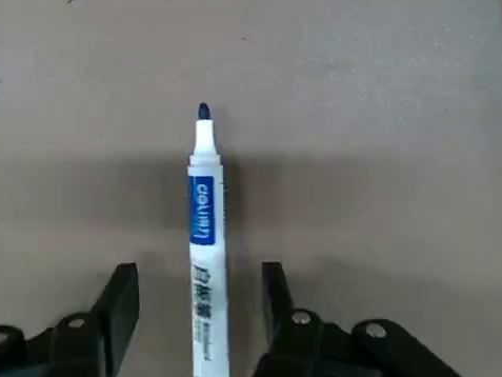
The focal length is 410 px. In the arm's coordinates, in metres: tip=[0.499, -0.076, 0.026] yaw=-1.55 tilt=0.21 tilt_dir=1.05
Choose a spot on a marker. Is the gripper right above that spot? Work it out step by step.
Marker: at (206, 227)
Where the gripper would land: (202, 278)
Offset right in the image ≈ 0.002 m
Offset up in the image ≈ 0.019 m
Image right, in the arm's axes = (cos(yaw), sin(yaw)) = (cos(-1.55), sin(-1.55)) = (0.021, -1.000)
Image up, in the arm's axes = (-sin(yaw), cos(yaw)) = (1.000, 0.021)
Move = offset right · image right + offset up · image up = 0.002 · (0.021, -1.000) + 0.019 · (1.000, 0.021) = (0.019, -0.002) m
New position = tip + move = (0.499, -0.076) + (0.019, -0.002) = (0.518, -0.078) m
Length of the move = √(0.019² + (-0.002)²) = 0.019 m
Lined up (within 0.02 m)? 0.019 < 0.02, so yes
